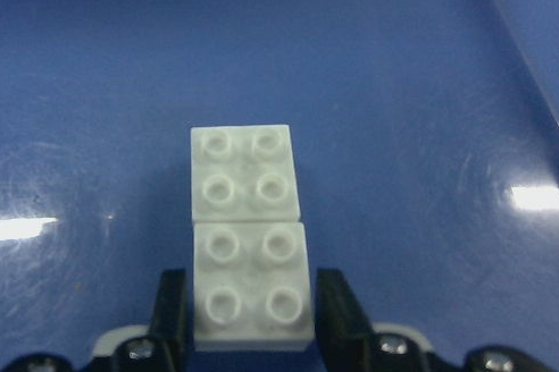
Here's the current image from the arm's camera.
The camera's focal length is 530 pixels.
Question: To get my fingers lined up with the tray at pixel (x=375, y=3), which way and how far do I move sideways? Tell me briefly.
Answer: 5.8 cm right, roughly.

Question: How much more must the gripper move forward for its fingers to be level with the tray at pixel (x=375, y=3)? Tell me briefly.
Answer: Close to 7.9 cm.

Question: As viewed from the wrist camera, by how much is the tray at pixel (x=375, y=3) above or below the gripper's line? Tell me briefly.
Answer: Move 9.6 cm up.

